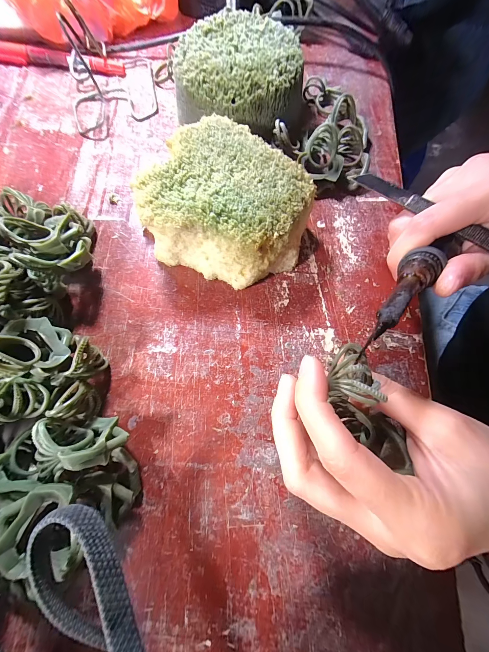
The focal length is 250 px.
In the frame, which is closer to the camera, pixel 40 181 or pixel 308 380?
pixel 308 380

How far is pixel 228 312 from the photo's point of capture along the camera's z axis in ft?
0.581

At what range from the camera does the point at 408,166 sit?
0.581m

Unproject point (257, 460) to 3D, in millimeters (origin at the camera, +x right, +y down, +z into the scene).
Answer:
(8, 82, 150)

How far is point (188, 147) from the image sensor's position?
16.5cm

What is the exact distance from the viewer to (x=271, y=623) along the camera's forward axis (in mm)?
128

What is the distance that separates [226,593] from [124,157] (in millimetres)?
317

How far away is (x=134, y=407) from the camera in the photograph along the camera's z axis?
0.517ft

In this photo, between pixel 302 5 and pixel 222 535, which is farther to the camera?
pixel 302 5

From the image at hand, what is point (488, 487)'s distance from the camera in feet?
0.310

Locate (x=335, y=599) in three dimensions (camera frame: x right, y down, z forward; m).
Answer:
(0.048, 0.145, 0.130)

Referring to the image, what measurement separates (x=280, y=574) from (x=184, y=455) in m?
0.081

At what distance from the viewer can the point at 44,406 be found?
5.27 inches

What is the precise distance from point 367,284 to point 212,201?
125 millimetres

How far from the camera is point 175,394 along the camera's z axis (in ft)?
0.526

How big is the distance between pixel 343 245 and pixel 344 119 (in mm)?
129

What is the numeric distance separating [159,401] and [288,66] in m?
0.264

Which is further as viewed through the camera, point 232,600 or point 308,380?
point 232,600

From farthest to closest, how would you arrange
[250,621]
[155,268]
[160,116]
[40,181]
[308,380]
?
[160,116] > [40,181] > [155,268] > [250,621] > [308,380]

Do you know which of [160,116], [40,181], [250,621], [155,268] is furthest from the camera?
[160,116]

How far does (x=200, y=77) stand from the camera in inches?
7.21

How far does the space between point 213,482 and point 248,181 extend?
7.37 inches

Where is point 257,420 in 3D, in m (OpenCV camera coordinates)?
(0.008, 0.060, 0.156)
